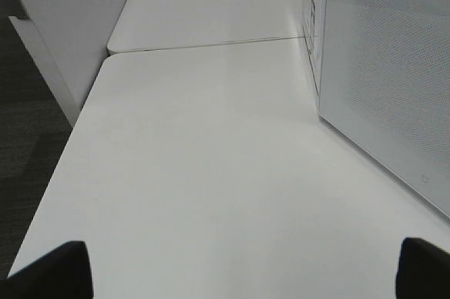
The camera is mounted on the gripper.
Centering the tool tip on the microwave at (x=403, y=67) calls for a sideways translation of 15cm to the right.
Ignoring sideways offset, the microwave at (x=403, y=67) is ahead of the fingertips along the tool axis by 27cm.
